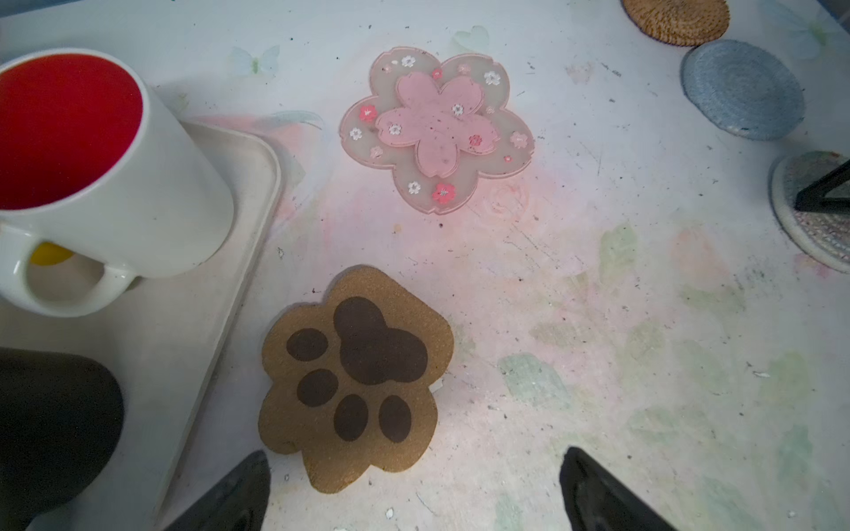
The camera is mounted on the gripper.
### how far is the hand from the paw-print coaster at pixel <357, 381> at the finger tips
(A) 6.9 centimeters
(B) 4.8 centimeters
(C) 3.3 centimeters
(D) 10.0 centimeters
D

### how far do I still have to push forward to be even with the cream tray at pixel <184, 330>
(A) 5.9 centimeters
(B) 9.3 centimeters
B

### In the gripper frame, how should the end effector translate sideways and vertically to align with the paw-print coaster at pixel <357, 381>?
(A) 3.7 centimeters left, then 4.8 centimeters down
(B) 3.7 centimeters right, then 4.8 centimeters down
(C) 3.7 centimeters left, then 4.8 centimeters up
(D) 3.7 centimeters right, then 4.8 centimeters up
A

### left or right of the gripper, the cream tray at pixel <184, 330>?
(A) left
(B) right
A

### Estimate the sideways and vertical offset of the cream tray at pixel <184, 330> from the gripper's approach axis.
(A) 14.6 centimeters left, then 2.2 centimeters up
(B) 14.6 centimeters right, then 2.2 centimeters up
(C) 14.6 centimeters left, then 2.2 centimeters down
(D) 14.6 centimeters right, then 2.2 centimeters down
C

